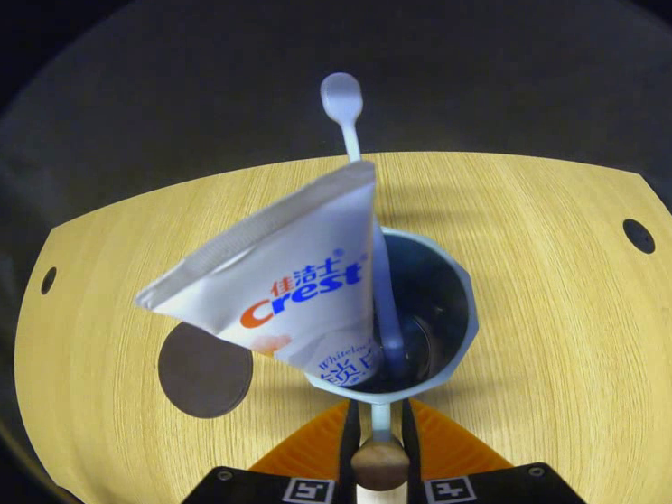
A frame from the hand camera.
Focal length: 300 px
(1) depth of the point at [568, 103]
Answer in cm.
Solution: 18.5 centimeters
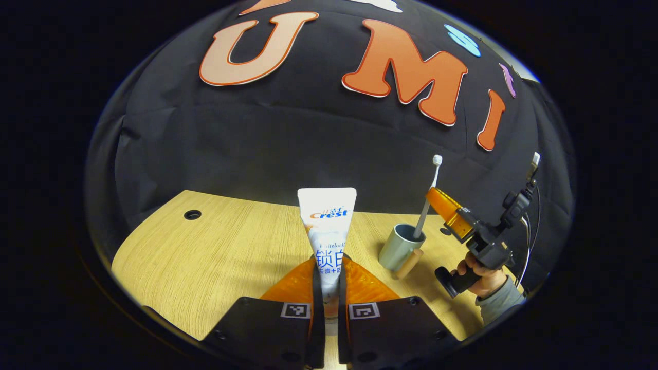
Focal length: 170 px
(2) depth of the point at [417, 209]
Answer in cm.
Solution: 55.8 centimeters
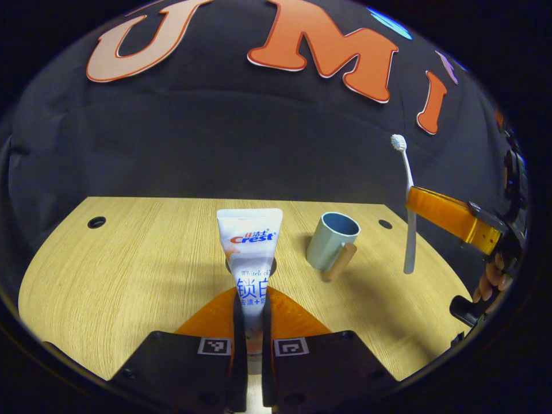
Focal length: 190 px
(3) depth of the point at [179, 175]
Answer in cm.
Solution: 40.0 centimeters
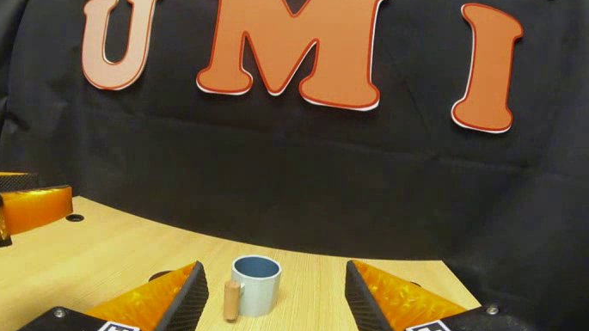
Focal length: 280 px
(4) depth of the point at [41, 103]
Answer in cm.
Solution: 47.5 centimeters
